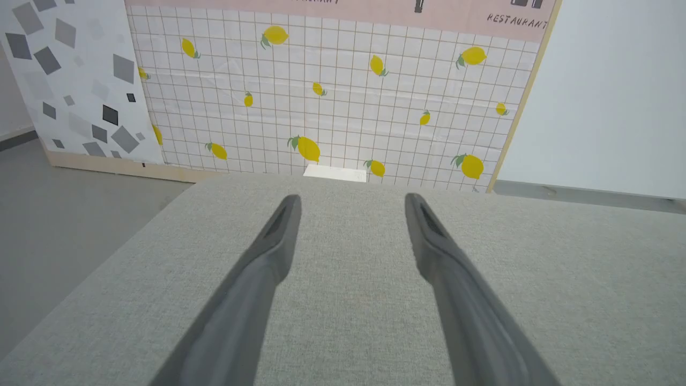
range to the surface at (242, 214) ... 361 millimetres
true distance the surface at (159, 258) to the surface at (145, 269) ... 18 millimetres
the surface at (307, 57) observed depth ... 819 millimetres
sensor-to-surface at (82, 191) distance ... 1012 millimetres
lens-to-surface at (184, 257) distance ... 284 millimetres
